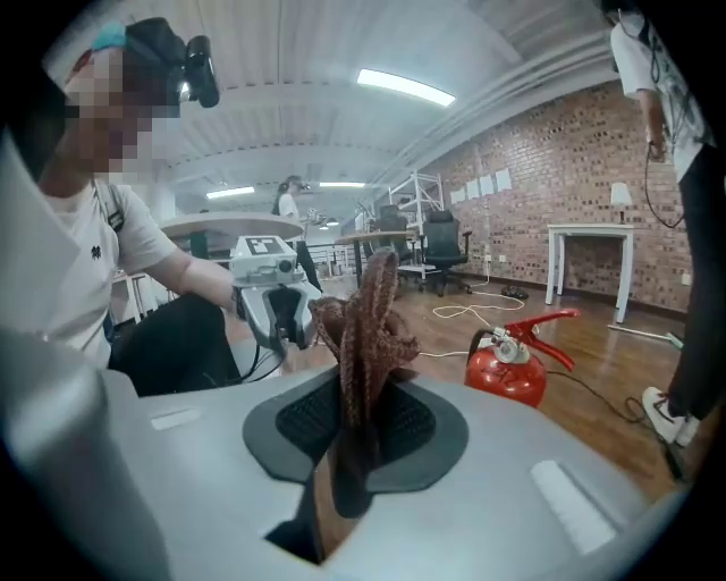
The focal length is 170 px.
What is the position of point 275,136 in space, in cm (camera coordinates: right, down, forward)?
(-148.0, -255.5, 214.4)

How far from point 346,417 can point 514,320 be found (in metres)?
1.43

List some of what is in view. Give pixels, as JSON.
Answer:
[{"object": "extinguisher", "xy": [512, 369]}, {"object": "white table", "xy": [589, 233]}]

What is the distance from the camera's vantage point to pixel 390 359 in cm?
8.2

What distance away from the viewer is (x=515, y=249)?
169.2 centimetres

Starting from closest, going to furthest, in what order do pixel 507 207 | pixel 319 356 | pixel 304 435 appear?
1. pixel 304 435
2. pixel 319 356
3. pixel 507 207

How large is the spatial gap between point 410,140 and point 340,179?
1.77 meters

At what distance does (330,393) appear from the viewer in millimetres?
79

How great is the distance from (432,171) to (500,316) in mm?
2777

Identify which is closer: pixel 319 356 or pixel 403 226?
pixel 319 356

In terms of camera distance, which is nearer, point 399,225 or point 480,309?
point 480,309

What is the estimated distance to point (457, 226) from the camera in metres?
1.98

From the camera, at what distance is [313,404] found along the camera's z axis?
2.67 inches

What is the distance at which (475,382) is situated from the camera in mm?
208

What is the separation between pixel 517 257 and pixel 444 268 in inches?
39.35

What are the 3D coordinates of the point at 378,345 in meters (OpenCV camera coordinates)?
(0.007, 0.027, 0.079)

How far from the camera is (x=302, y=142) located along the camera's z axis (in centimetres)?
241.8

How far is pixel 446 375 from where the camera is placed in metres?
0.67
